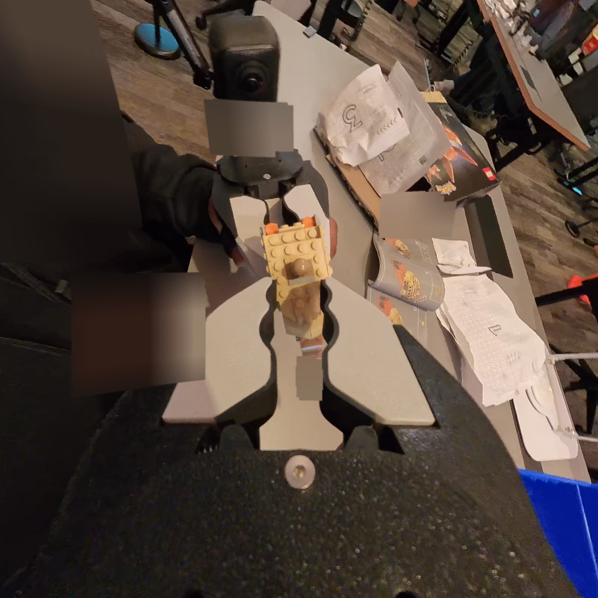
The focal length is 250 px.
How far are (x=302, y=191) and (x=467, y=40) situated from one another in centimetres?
540.2

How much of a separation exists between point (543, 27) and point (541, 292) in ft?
8.557

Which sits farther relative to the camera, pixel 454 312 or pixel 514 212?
pixel 514 212

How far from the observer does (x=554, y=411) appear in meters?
0.480

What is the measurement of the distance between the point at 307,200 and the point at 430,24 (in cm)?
532.0

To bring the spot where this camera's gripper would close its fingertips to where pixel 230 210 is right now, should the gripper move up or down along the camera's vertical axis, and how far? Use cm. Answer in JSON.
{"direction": "up", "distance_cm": 6.0}

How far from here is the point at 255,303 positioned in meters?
0.104

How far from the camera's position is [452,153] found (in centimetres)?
51.4

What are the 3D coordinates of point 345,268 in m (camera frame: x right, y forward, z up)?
(0.075, 0.403, 0.048)

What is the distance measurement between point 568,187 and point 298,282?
5.554 metres

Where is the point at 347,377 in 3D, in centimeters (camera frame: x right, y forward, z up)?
(1.4, 7.4, -2.3)

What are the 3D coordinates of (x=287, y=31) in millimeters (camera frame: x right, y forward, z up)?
(-26, 561, 598)

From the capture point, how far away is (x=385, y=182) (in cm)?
46.9

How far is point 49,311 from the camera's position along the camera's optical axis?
0.584 ft

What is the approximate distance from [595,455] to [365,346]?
2.975m

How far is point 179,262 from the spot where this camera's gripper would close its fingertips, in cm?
23.8

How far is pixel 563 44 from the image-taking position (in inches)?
102.96

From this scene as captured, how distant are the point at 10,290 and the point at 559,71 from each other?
19.986 feet

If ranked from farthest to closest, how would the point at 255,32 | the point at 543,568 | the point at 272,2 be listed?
the point at 272,2 > the point at 255,32 > the point at 543,568

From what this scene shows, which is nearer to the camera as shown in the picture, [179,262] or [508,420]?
[179,262]

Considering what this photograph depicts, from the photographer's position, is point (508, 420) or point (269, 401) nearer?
point (269, 401)

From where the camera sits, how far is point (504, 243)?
63.6 cm

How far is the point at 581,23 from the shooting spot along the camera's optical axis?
103.76 inches

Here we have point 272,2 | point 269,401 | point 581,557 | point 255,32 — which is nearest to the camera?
point 269,401

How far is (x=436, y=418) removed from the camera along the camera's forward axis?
0.210 ft

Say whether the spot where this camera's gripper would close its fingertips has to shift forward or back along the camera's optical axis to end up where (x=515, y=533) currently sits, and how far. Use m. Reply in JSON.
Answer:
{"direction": "back", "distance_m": 0.098}

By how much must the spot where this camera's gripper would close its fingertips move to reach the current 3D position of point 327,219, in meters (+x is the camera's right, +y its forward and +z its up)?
(0.022, 0.051, 0.052)
